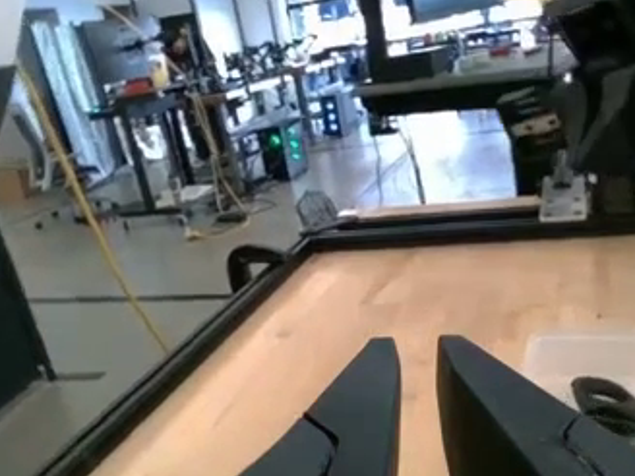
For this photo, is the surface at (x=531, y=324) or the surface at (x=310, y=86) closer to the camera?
The surface at (x=531, y=324)
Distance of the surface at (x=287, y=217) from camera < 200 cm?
No
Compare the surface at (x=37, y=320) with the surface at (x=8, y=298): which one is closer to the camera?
The surface at (x=8, y=298)
